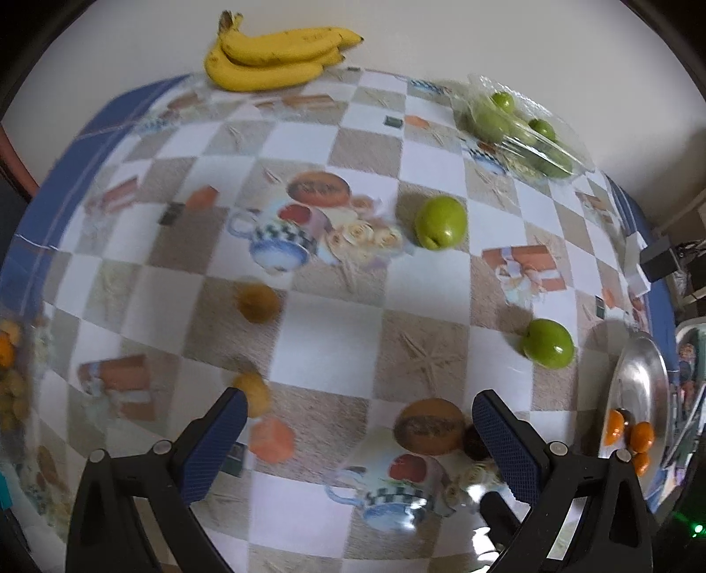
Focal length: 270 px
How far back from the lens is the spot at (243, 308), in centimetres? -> ~15.6 centimetres.
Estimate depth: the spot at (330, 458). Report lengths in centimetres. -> ~15.2 centimetres.
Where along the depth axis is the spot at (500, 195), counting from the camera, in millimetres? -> ~234 millimetres.
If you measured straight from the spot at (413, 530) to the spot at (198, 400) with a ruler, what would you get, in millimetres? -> ~174 millimetres.
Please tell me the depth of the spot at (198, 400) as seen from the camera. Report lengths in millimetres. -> ~151 millimetres.
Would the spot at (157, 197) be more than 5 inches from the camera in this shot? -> Yes.
